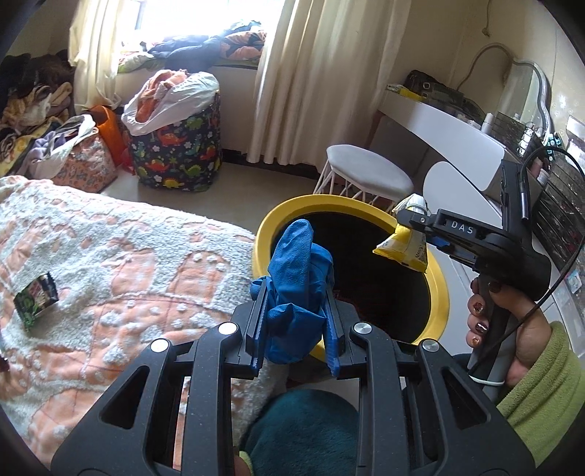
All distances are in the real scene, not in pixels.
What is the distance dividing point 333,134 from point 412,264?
1113mm

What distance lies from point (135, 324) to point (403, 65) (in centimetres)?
150.6

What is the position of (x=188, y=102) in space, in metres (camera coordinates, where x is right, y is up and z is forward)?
(-0.444, 0.559, 0.776)

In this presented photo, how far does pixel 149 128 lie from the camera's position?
0.756m

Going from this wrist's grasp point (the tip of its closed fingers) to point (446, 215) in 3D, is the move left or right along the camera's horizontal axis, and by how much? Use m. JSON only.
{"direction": "right", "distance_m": 0.130}

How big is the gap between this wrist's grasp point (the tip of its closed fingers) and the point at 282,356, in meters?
0.040

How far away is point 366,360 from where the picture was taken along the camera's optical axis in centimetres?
6.3

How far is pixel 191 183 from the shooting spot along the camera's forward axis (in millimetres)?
1068

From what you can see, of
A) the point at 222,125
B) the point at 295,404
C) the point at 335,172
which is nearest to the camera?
the point at 295,404

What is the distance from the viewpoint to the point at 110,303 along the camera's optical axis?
16.4 centimetres

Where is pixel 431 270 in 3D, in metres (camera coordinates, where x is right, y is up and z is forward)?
(0.208, -0.056, 0.286)

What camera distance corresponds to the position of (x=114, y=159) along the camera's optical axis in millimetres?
1070

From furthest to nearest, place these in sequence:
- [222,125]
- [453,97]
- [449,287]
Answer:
1. [222,125]
2. [453,97]
3. [449,287]

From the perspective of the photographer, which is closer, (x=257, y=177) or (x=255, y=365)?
(x=255, y=365)

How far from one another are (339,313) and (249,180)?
1.296 meters

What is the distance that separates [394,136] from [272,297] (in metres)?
1.393

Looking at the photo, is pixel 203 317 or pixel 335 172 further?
pixel 335 172

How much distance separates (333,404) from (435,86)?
131.0cm

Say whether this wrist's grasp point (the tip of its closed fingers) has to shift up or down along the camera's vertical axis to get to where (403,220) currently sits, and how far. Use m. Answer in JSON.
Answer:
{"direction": "up", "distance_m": 0.049}

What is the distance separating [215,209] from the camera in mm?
1070

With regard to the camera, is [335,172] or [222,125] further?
[222,125]

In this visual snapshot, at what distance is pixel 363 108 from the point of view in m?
1.051

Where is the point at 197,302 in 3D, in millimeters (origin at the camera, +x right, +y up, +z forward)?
(-94, -69, 203)

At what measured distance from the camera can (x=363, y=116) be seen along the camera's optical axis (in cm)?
109.5

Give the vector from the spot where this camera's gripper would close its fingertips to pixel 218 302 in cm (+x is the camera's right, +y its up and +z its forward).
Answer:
(-7.4, -3.5, 8.2)

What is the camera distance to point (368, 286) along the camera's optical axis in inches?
15.77

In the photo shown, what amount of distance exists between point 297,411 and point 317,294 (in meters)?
0.144
